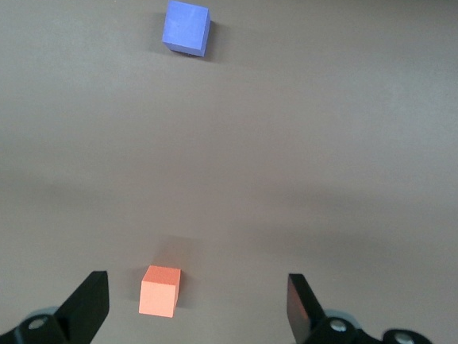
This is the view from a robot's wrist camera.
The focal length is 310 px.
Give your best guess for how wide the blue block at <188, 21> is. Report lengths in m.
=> About 0.065 m.
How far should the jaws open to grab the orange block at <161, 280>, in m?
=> About 0.063 m, judging by the image.
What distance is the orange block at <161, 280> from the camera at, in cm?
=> 53.9 cm, roughly.
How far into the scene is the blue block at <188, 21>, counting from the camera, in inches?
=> 17.7 in, roughly.
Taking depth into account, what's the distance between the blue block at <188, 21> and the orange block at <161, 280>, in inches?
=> Estimated: 16.9 in.
